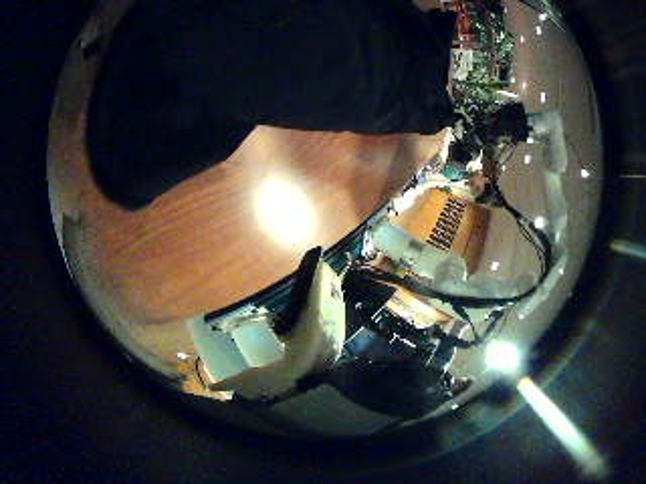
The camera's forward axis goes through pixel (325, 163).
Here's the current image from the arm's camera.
Question: Is the spot at pixel (235, 170) in front of the spot at pixel (247, 263), as seen from the camera?
Answer: Yep

Question: the spot at pixel (346, 206) further from lens than the spot at pixel (406, 232)
Answer: Nope

Question: Is the spot at pixel (223, 216) more remote from the camera than the spot at pixel (330, 144)?
Answer: Nope

Question: Taking 81 centimeters as the threshold, is the spot at pixel (394, 289) beyond it from the camera?
Answer: Nope

Question: How far apart are the spot at pixel (330, 144) and the spot at pixel (346, 206) in real space, point to point?
Answer: 9.8 centimeters

